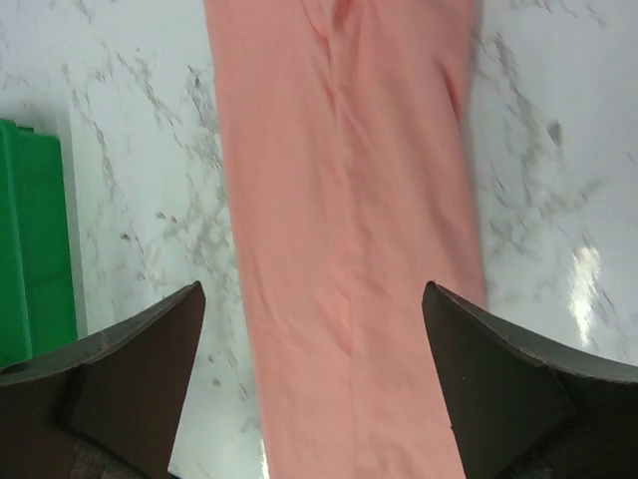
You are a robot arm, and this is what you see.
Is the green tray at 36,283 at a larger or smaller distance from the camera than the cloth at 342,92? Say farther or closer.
farther
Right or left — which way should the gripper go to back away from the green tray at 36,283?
right
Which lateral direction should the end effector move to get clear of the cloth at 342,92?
left
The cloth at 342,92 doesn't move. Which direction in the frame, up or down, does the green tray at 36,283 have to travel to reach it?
up
